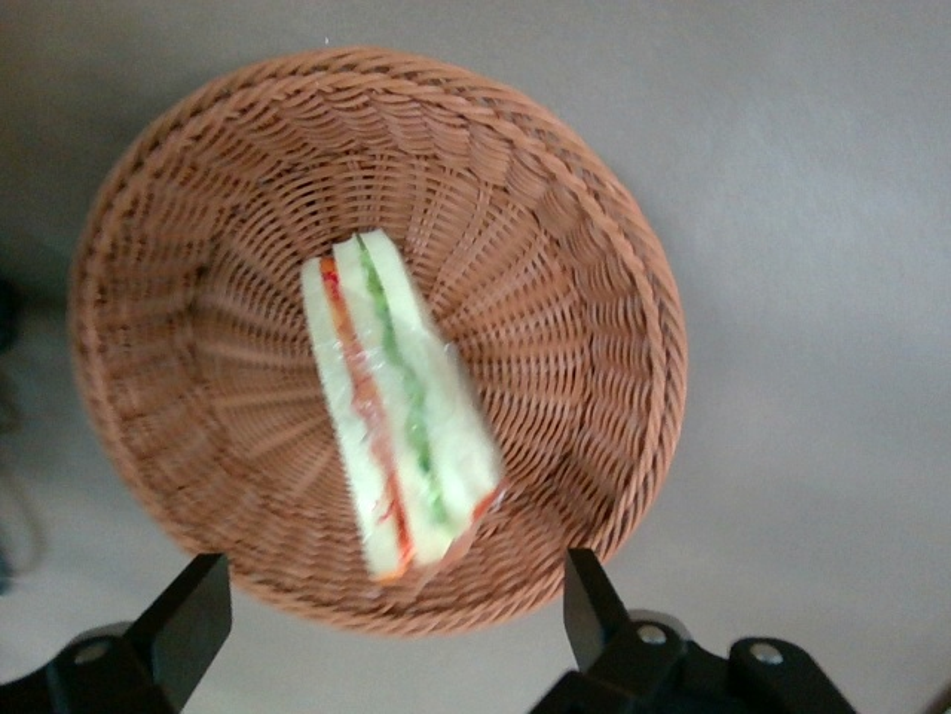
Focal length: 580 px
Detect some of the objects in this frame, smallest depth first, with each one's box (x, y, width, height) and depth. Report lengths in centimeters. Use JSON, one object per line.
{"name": "wrapped sandwich", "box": [302, 231, 200, 351], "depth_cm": 22.2}
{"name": "brown wicker basket", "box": [71, 48, 616, 587], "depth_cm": 32.2}

